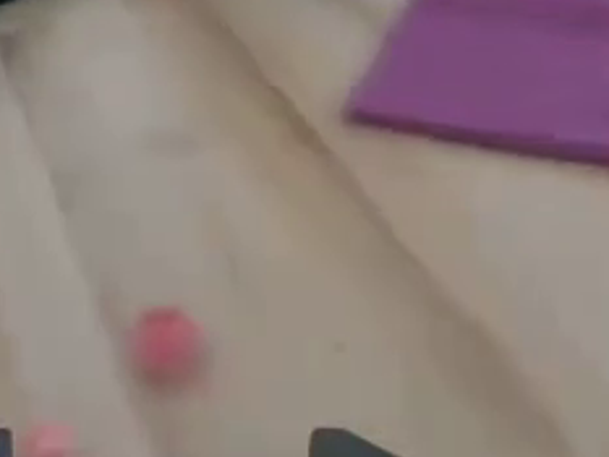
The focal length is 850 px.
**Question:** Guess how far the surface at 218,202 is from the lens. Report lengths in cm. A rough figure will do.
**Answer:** Depth: 44 cm.

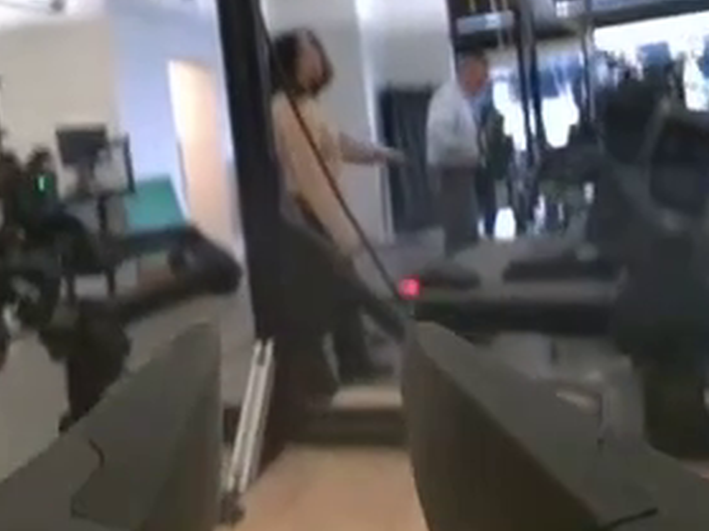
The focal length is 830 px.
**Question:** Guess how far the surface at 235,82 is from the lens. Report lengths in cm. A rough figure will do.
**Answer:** Depth: 78 cm.

